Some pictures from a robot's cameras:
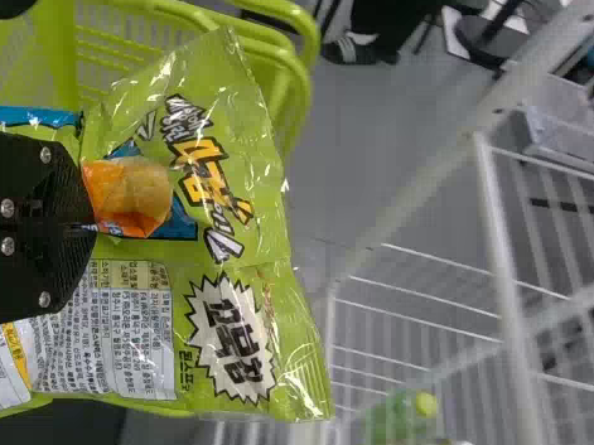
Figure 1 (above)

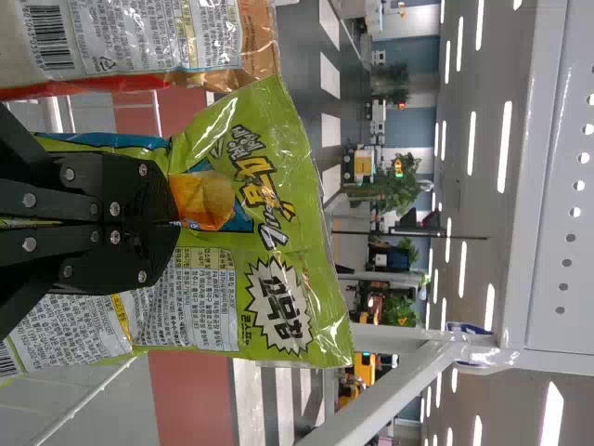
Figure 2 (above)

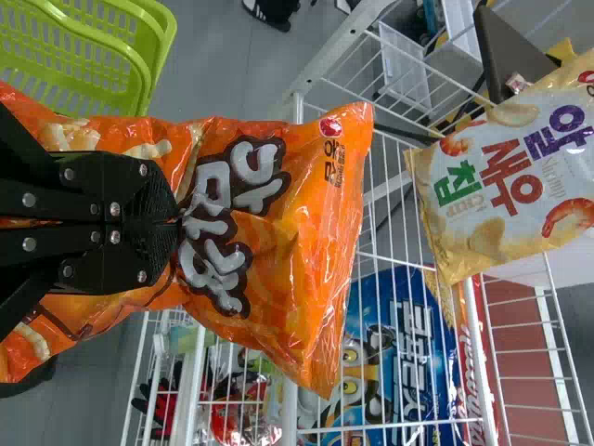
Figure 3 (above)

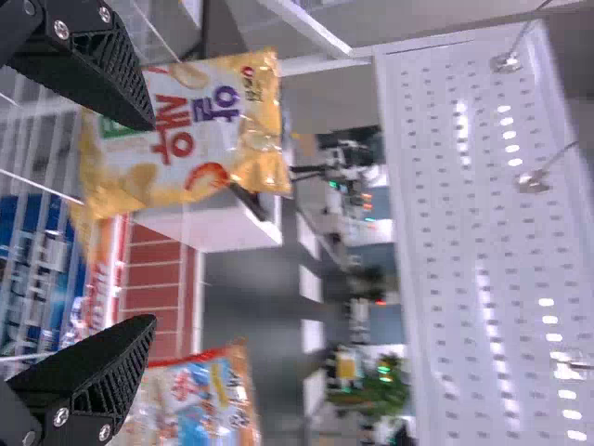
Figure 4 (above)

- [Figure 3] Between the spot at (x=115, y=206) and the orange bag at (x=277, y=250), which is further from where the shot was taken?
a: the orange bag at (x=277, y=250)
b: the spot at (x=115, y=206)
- a
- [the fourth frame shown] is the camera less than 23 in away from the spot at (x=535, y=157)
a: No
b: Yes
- b
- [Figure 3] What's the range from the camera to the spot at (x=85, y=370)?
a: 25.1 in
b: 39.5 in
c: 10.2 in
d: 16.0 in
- b
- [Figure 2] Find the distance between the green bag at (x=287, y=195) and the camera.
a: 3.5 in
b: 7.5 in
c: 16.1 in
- b
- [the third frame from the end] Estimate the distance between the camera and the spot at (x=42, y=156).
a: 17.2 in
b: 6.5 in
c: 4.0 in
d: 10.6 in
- c
